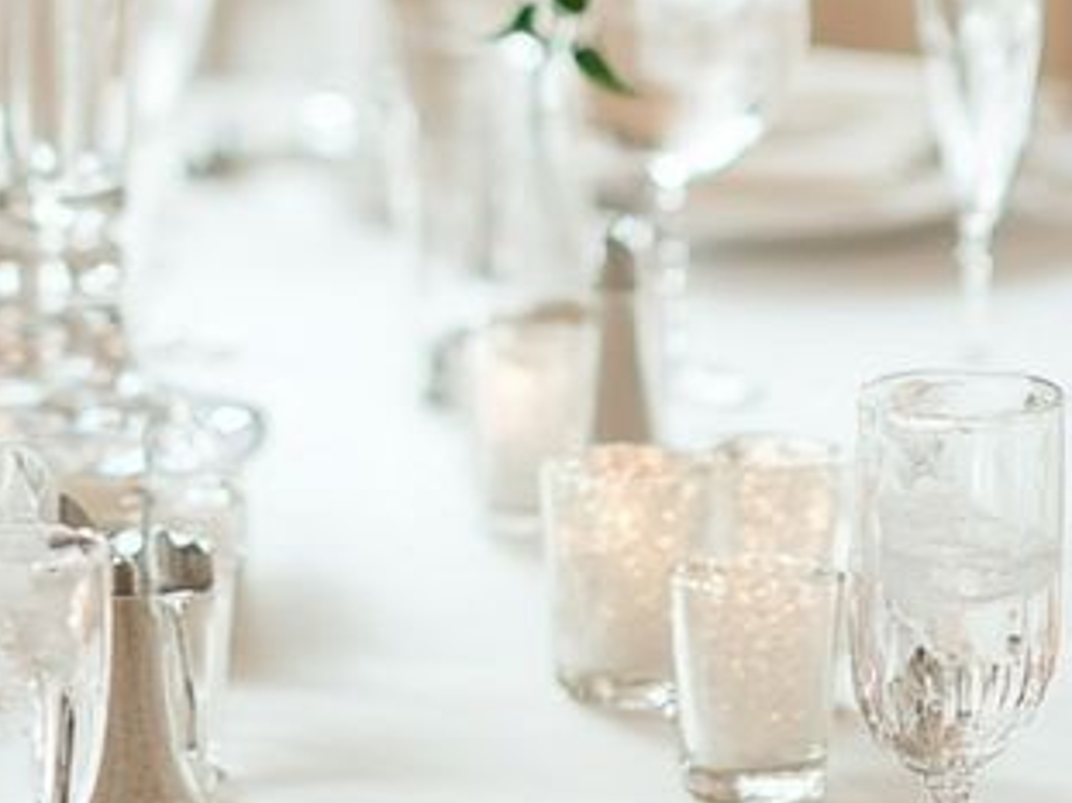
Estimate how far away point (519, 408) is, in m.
3.16
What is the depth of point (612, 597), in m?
2.97
